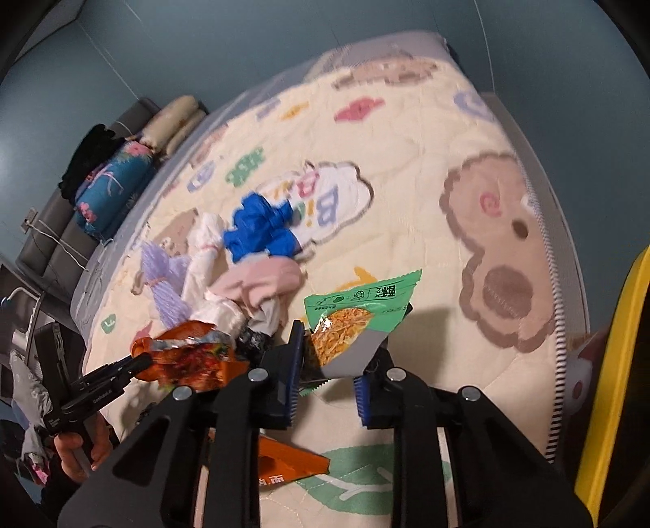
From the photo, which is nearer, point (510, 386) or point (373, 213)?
point (510, 386)

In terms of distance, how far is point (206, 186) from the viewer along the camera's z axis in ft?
1.580

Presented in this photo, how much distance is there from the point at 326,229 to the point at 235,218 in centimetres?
13.4

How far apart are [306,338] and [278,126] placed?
475 mm

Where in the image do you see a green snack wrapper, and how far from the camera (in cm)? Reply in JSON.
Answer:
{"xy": [357, 312], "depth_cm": 10.7}

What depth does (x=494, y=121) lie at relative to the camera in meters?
0.226

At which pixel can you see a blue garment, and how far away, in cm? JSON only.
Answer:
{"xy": [260, 231], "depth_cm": 26.8}

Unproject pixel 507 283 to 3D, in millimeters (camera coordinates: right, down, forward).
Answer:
(120, 13, 134)

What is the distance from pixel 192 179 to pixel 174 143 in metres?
1.219

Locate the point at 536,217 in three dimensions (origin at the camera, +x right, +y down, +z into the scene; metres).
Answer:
(0.174, -0.038, 0.149)

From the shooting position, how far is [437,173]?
8.21 inches

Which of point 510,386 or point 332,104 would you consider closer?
point 510,386

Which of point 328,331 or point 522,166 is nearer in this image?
point 328,331

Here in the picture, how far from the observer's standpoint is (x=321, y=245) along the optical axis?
236 millimetres

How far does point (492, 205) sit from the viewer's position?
16.7 centimetres

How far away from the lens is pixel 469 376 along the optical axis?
0.118 meters

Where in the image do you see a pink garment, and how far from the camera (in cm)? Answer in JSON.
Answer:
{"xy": [260, 284], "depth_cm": 21.3}

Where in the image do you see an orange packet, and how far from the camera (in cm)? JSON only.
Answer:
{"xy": [292, 463], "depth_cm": 12.0}

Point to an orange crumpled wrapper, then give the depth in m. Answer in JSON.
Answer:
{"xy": [191, 357], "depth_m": 0.118}

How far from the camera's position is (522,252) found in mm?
139

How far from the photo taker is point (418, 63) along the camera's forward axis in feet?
1.209

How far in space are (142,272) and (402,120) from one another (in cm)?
57.4
